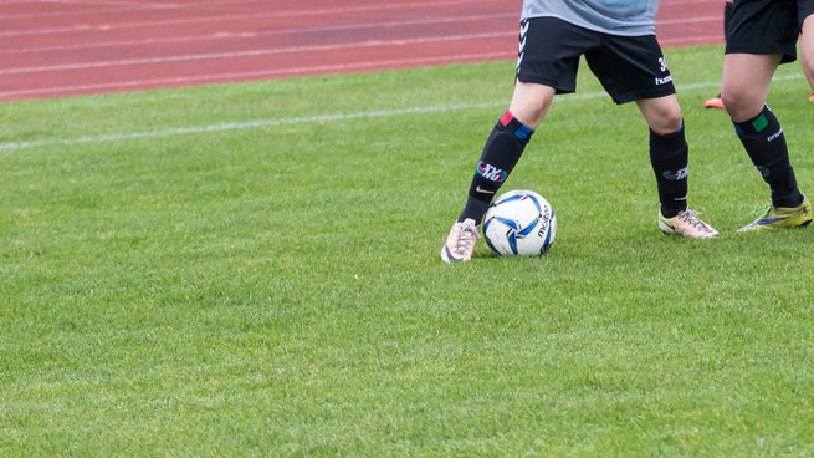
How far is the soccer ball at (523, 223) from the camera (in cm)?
1439.8
